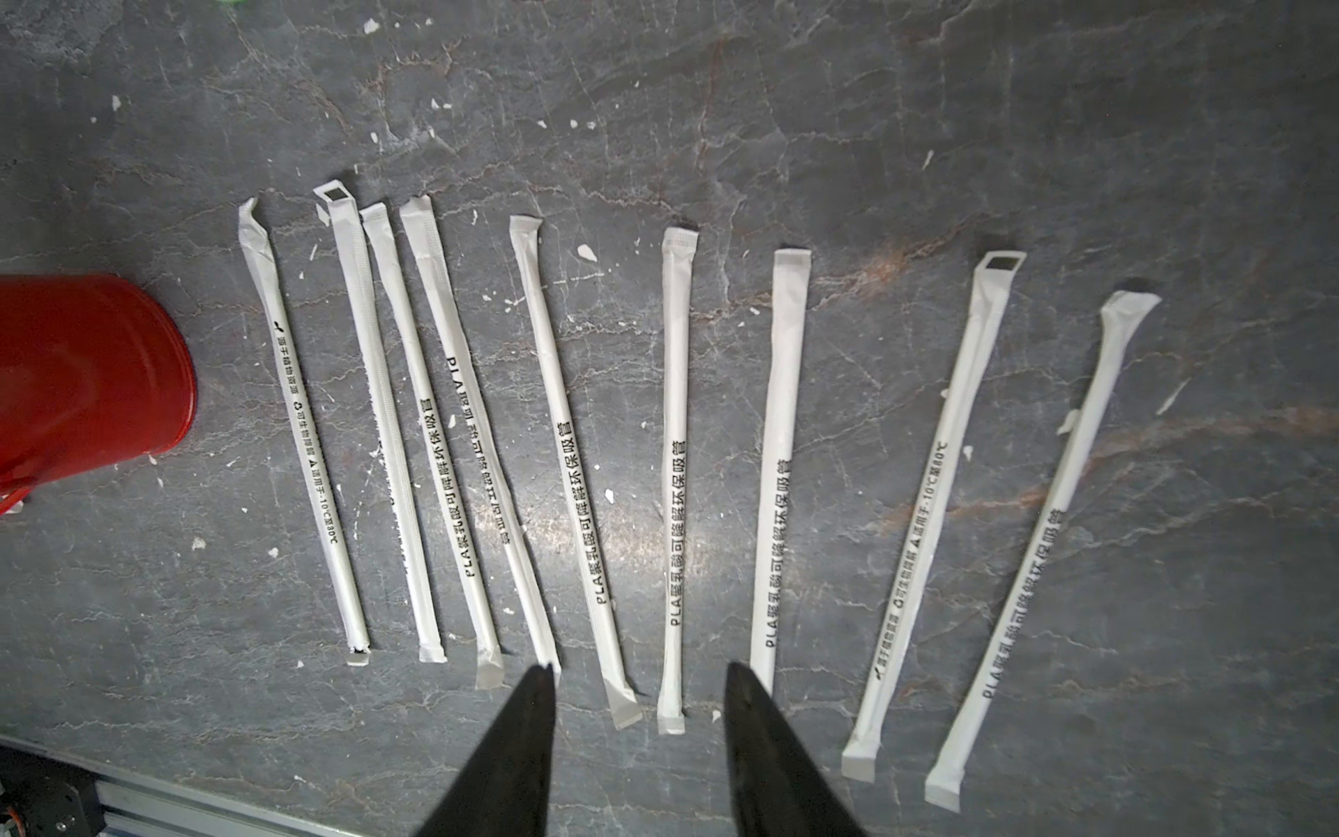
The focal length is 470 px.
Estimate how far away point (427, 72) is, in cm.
19.5
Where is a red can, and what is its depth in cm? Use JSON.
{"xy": [95, 358], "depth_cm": 21.2}
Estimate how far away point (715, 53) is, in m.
0.18
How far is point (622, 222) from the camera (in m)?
0.20
